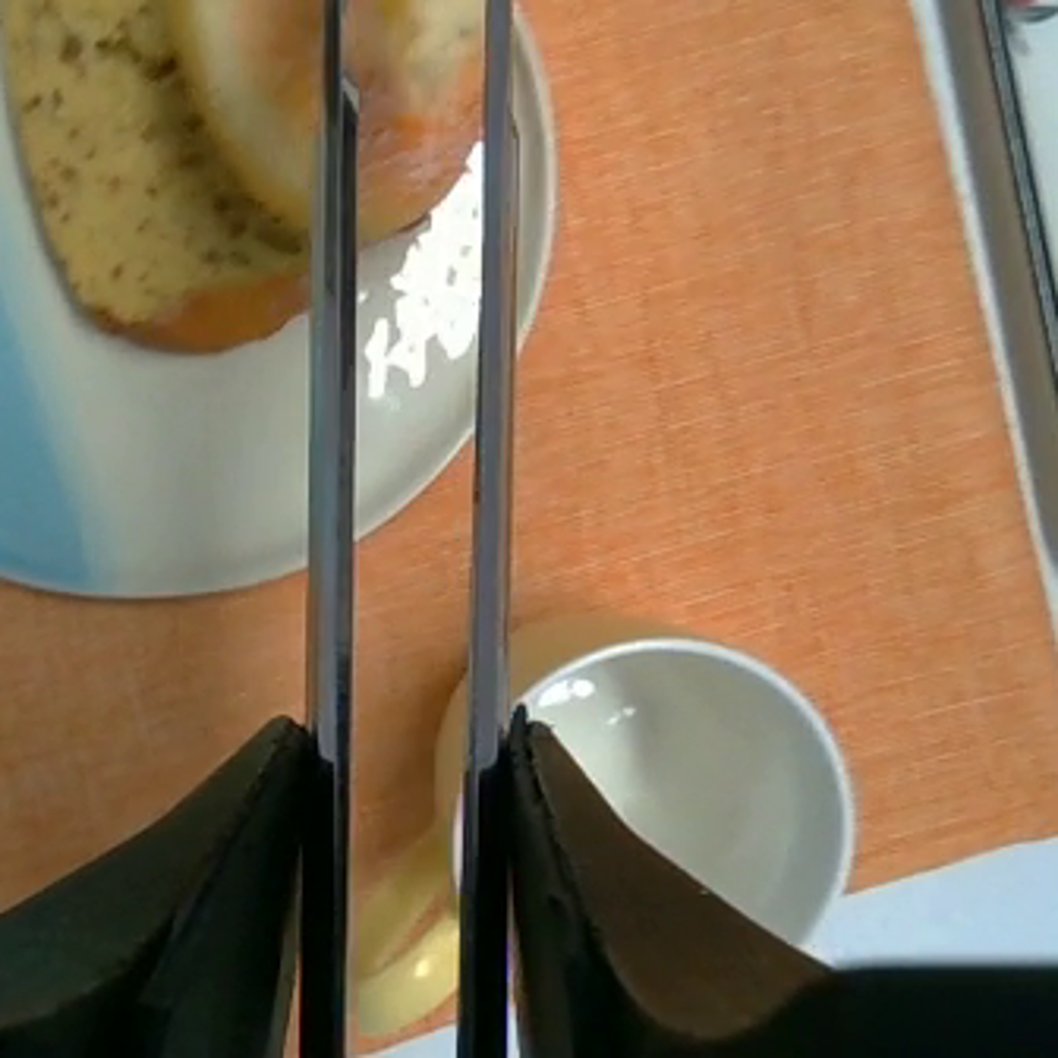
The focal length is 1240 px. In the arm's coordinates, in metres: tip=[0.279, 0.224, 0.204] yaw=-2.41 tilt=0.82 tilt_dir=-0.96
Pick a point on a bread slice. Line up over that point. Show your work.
Bread slice: pixel (168, 253)
Spot straight below the gripper: (352, 618)
Error right in the picture ≈ -0.044 m
Error up in the picture ≈ 0.089 m
Picture right, in the arm's axes = (cos(yaw), sin(yaw)) = (cos(-2.41), sin(-2.41)) = (-0.744, -0.668)
Picture up, in the arm's axes = (-sin(yaw), cos(yaw)) = (0.668, -0.744)
Move = error right × picture right + error up × picture up = -0.044 × (-0.744, -0.668) + 0.089 × (0.668, -0.744) = (0.092, -0.037) m
Target = tip + move = (0.279, 0.224) + (0.092, -0.037) = (0.371, 0.187) m
Distance to move = √(0.092² + (-0.037)²) = 0.099 m
Already lined up (within 0.02 m)? 0.099 ≥ 0.02, so no
